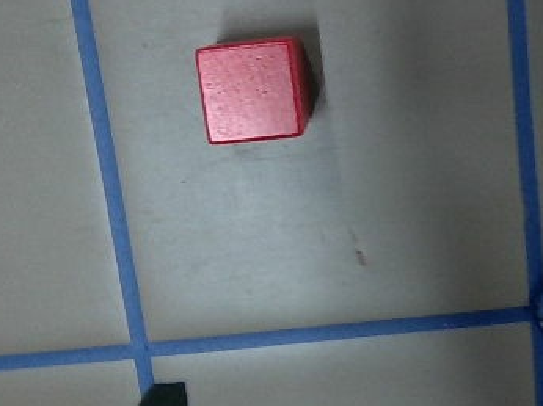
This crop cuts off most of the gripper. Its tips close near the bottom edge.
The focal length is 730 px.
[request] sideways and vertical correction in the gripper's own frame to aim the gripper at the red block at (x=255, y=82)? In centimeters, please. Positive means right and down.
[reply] [-6.5, -6.1]
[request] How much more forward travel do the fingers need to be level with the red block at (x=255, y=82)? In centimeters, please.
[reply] 20.8
